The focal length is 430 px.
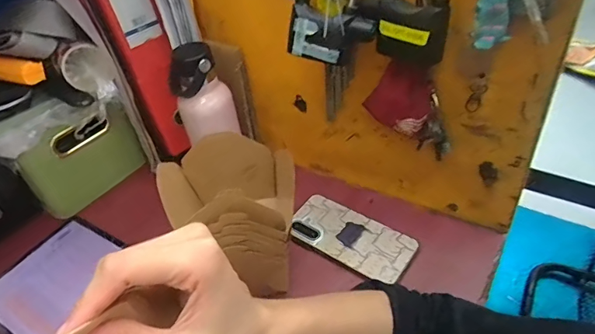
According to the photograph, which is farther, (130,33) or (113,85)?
(130,33)

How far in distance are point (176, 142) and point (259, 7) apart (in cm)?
24.2

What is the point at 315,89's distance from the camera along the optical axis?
56.2 cm

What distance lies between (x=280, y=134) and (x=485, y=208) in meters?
0.300

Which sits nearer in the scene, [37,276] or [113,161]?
[37,276]

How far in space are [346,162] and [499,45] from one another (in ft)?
0.890

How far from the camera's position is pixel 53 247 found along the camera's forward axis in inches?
23.38

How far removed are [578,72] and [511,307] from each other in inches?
28.21

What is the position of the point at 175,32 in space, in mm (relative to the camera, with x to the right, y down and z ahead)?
(-163, -179, 577)

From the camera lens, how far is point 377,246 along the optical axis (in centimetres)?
53.1

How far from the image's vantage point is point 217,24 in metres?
0.596

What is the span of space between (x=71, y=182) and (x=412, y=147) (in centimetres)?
46.9

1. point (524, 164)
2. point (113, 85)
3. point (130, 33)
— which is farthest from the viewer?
point (130, 33)

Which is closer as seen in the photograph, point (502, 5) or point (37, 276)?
point (502, 5)

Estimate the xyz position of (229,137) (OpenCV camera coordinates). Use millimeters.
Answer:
(-73, -32, 464)

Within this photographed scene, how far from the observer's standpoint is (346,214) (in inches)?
22.62

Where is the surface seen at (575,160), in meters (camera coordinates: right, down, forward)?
(0.441, -0.010, 0.689)

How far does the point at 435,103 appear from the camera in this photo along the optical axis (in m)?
0.458

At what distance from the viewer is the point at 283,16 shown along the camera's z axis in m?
0.531

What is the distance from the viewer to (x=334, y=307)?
31.7 cm

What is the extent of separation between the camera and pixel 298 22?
0.451 m

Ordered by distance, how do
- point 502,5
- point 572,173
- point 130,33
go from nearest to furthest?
point 502,5, point 130,33, point 572,173

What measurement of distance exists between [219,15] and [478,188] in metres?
0.400
